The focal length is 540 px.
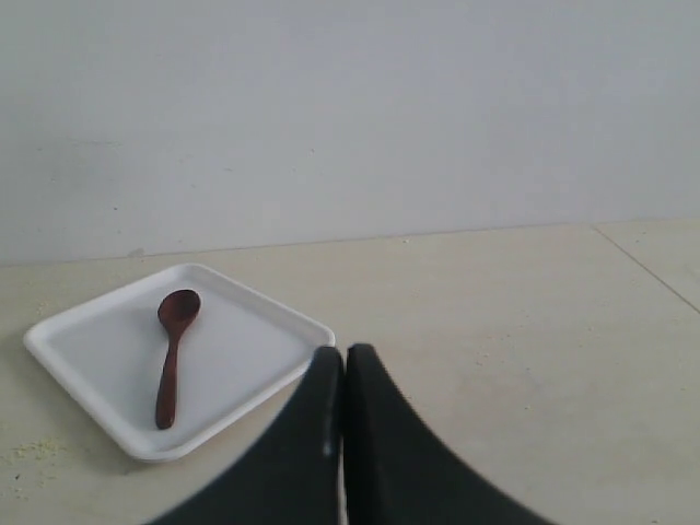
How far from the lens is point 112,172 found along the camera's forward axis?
632mm

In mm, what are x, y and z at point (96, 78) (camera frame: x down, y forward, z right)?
(-172, 580, -267)

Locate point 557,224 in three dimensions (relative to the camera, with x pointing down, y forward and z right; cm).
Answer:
(-2.0, 71.6, 27.7)

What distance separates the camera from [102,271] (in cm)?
65.5

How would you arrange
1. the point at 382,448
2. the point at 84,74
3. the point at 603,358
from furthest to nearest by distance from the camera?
1. the point at 84,74
2. the point at 603,358
3. the point at 382,448

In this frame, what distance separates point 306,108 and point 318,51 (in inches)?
2.49

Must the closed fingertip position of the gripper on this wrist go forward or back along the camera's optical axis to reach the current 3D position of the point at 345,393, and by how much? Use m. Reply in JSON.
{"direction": "back", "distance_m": 0.025}

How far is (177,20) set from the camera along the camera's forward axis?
0.56 metres

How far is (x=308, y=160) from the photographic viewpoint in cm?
64.4

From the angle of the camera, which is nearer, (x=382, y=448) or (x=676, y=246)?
(x=382, y=448)

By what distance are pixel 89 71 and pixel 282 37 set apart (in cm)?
20.8

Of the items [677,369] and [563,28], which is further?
[563,28]

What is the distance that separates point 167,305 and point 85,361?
0.281 feet

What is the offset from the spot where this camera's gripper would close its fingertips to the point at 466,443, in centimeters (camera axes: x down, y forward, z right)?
(11.2, 26.2, 8.4)

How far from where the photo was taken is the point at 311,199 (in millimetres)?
669

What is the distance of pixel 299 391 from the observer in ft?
0.31

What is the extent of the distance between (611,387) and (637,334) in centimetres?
9.0

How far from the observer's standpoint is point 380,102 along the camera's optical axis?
0.62 m

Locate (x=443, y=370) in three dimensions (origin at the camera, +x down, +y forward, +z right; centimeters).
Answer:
(11.0, 45.5, 8.1)

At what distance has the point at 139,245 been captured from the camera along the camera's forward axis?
2.230 ft

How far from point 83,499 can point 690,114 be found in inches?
28.92

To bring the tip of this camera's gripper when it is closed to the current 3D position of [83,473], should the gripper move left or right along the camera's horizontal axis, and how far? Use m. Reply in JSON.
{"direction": "left", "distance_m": 0.182}

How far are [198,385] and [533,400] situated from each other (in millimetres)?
269

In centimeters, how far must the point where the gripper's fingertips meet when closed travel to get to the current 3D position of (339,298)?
45.0

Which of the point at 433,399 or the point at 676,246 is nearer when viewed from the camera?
the point at 433,399

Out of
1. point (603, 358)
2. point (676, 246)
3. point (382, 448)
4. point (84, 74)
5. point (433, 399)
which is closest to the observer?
point (382, 448)

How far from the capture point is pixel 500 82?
61.9 cm
